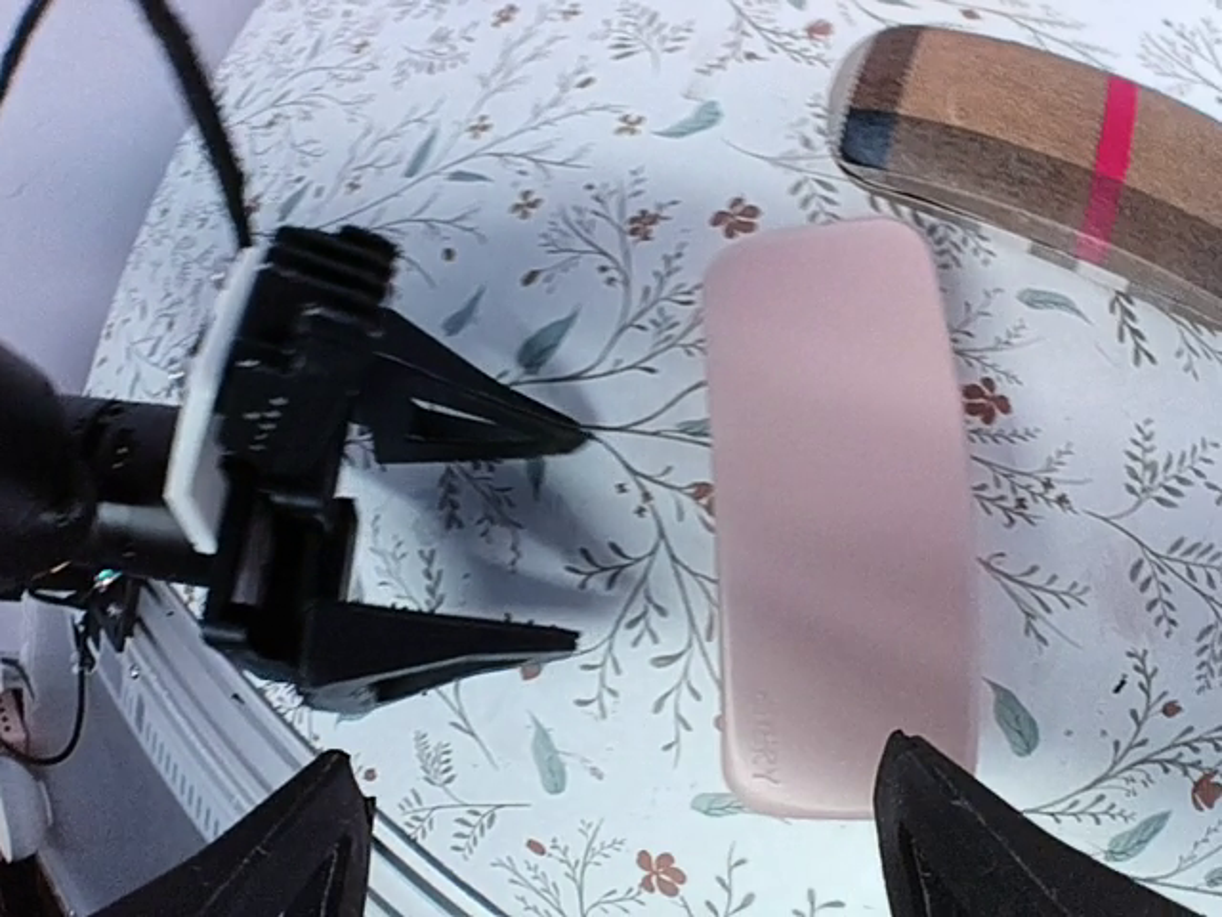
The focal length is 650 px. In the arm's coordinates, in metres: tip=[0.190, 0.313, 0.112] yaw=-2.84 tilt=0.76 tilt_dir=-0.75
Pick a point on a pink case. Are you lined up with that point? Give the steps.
Pink case: at (833, 392)
Spot straight below the gripper: (747, 701)
Error right in the picture ≈ 0.028 m
Error up in the picture ≈ 0.079 m
Picture right, in the arm's axes = (cos(yaw), sin(yaw)) = (cos(-2.84), sin(-2.84)) = (-0.955, -0.297)
Picture up, in the arm's axes = (-sin(yaw), cos(yaw)) = (0.297, -0.955)
Move = error right × picture right + error up × picture up = 0.028 × (-0.955, -0.297) + 0.079 × (0.297, -0.955) = (-0.003, -0.084) m
Goal = tip + move = (0.190, 0.313) + (-0.003, -0.084) = (0.187, 0.229) m
Distance to move = √((-0.003)² + (-0.084)²) = 0.084 m
Lined up (within 0.02 m)? 0.084 ≥ 0.02, so no
